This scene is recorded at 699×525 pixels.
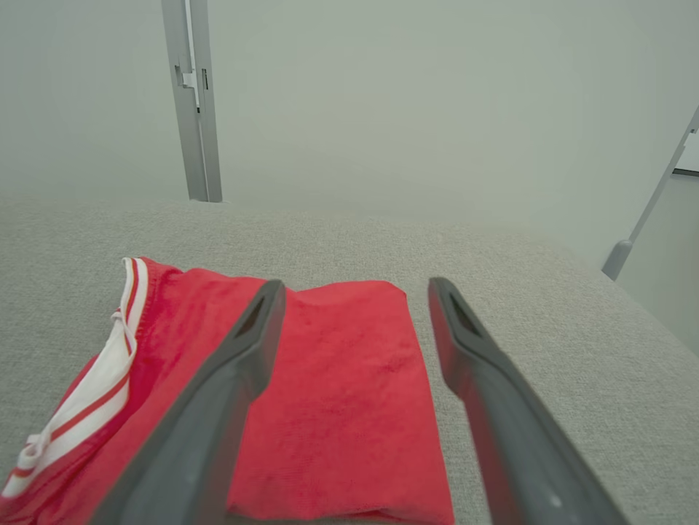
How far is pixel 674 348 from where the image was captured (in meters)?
0.323

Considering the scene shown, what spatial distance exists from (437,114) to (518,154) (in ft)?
0.624

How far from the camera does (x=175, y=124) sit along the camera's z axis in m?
0.696

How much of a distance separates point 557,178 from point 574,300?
507 mm

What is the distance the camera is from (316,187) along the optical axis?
2.523ft

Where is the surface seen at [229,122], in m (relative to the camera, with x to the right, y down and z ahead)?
(-0.235, -0.275, 0.697)

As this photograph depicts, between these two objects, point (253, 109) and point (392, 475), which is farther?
point (253, 109)

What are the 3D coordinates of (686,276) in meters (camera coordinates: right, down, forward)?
(1.456, 0.061, 1.527)

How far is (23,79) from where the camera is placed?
640mm

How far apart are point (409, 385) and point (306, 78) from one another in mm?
619

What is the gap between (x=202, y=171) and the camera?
748mm

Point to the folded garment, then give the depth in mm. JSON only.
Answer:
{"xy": [344, 408], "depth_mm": 189}

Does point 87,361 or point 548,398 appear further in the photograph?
point 548,398

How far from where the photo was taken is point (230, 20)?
0.607 meters

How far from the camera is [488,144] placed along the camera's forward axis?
727 mm

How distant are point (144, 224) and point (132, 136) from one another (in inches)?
17.24

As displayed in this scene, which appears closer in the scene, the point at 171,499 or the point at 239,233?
the point at 171,499

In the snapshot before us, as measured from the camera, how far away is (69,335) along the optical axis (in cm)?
24.0
